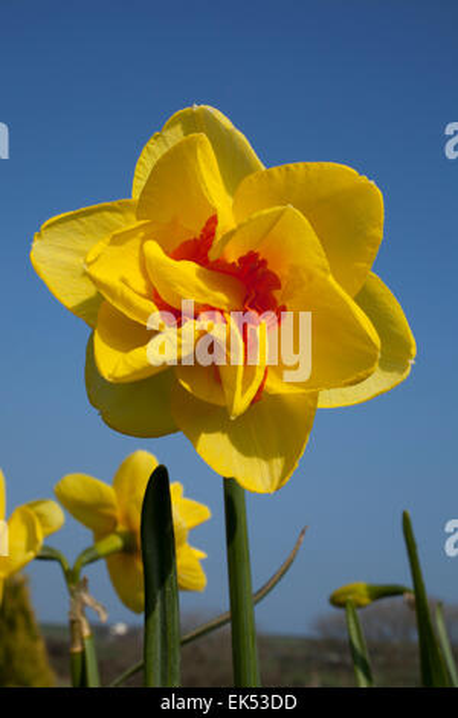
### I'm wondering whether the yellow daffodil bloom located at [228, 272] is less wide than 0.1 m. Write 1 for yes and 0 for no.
1

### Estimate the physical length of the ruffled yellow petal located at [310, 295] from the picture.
about 0.048 m

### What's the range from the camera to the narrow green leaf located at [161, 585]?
about 0.268 m

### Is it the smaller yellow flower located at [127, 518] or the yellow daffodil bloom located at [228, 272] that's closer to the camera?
the yellow daffodil bloom

